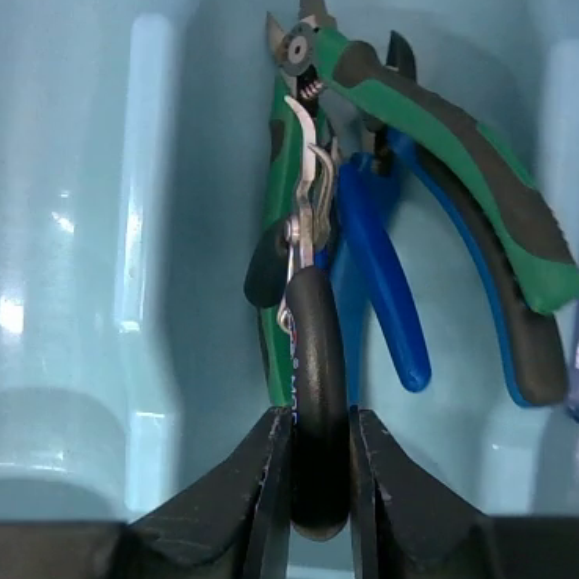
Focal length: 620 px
Query: Pushed sideways the short way to the frame's border, which border does the green-and-black pliers at x=451, y=131 hit, right or left?
Result: right
Query: Which direction, left or right, would you tug the green-and-black pliers at x=451, y=131 to get it farther from the middle of the image?
Result: right
Query: If I flick the teal plastic tray at x=11, y=275 sideways toward whichever left-or-right border of the image is farthest, does it go right or left?
Result: right
